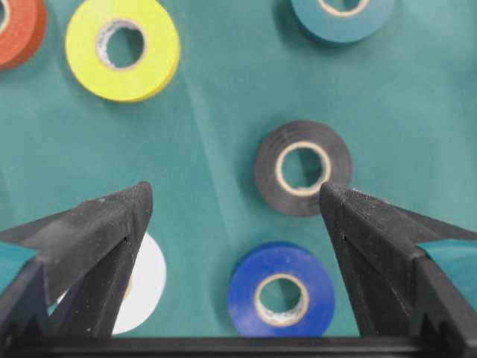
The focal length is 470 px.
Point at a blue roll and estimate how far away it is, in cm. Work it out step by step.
Position in the image: (277, 260)
Endpoints: (229, 289), (333, 289)
Span in the image = 333 - 229 = 104 px
Real span ≈ 7.2 cm
Depth = focal length · real span / span in the image = 470 · 7.2 / 104 = 32.5 cm
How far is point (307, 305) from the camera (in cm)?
32.8
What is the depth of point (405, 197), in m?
0.342
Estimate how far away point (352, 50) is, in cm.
33.6
